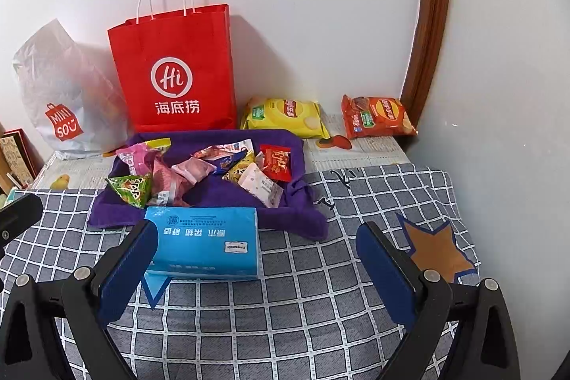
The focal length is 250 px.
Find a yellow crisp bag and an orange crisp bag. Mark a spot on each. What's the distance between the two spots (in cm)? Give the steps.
Yellow crisp bag: pixel (295, 117), depth ≈ 52.2 cm
Orange crisp bag: pixel (366, 115), depth ≈ 52.7 cm
Offset in the image plane ≈ 17.1 cm
Depth offset = 52.7 - 52.2 = 0.5 cm
Straight-line distance = sqrt(offset in the image plane^2 + depth offset^2) = sqrt(17.1^2 + 0.5^2) = 17.1 cm
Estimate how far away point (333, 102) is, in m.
0.597
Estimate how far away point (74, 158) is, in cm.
47.5
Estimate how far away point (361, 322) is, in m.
0.226
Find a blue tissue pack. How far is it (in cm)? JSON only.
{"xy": [200, 242], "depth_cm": 26.9}
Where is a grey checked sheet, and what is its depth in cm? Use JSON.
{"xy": [308, 330], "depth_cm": 23.0}
